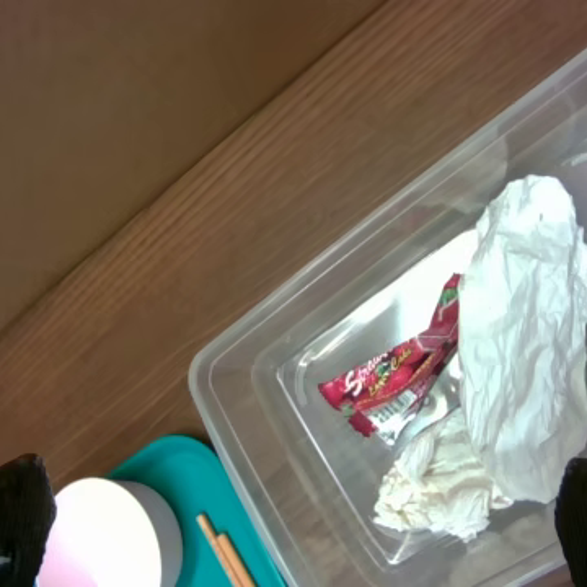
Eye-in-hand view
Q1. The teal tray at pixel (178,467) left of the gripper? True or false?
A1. True.

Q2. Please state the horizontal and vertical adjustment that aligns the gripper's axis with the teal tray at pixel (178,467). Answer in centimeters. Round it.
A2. Left by 10 centimeters / down by 24 centimeters.

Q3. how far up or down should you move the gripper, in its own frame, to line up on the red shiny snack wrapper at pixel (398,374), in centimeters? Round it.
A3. Down by 11 centimeters.

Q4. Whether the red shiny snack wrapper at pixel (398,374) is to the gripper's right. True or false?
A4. True.

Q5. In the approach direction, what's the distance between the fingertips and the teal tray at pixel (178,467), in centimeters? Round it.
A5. 26 centimeters.

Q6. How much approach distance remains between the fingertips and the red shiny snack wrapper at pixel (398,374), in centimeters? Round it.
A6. 21 centimeters.

